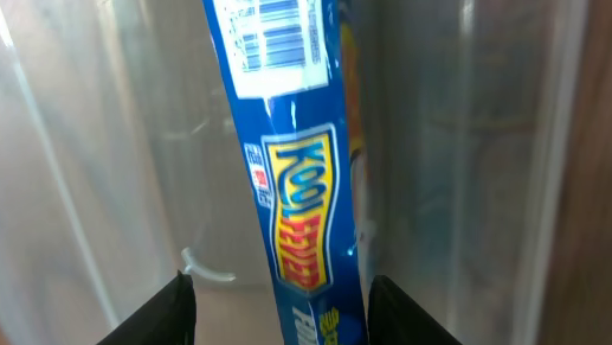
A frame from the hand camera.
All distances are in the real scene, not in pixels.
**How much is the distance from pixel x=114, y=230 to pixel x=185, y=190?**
1.7 in

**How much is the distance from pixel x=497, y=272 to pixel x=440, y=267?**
1.4 in

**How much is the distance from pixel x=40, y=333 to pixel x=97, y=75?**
6.0 in

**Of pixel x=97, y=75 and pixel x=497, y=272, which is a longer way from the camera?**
Pixel x=497, y=272

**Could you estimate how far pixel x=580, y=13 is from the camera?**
7.2 in

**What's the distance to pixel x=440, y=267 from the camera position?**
8.9 in

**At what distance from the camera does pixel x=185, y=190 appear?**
7.3 in

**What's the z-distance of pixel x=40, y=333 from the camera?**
8.1 in

